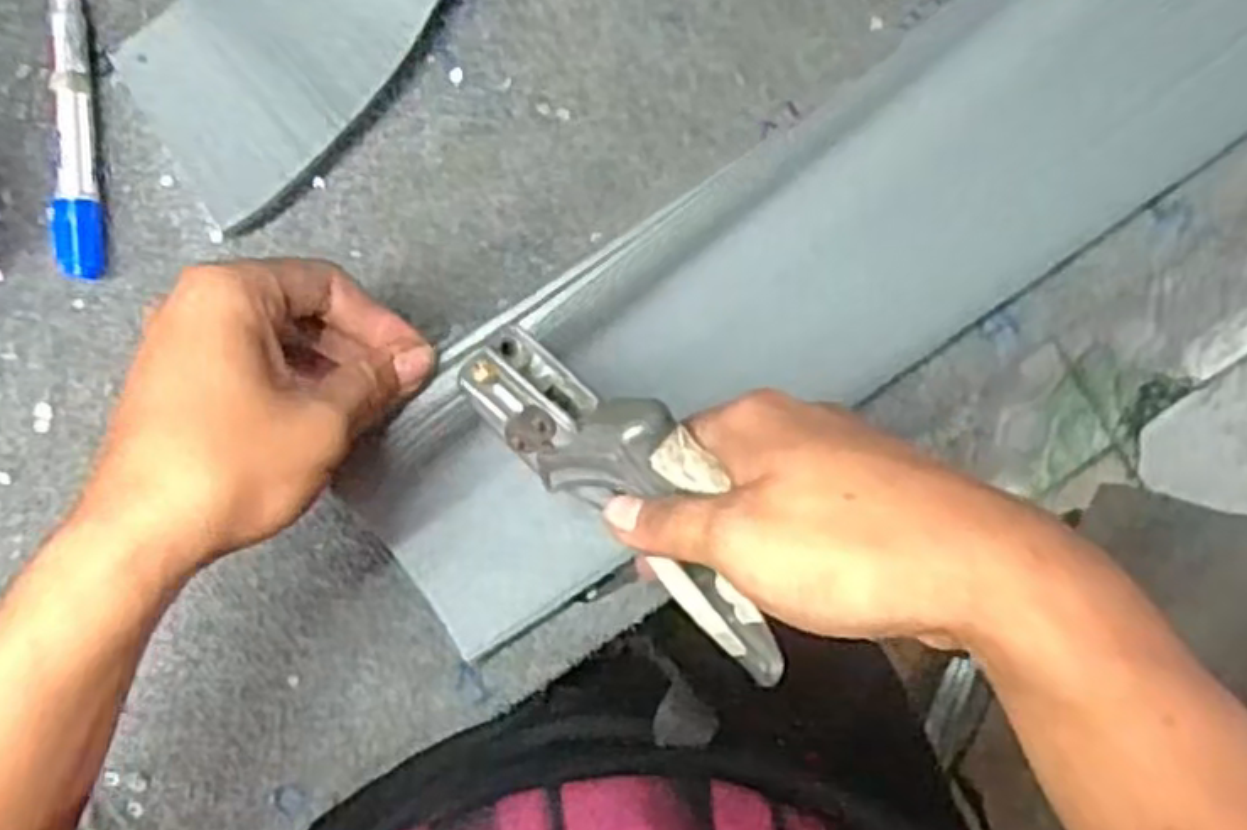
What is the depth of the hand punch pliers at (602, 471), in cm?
41.7
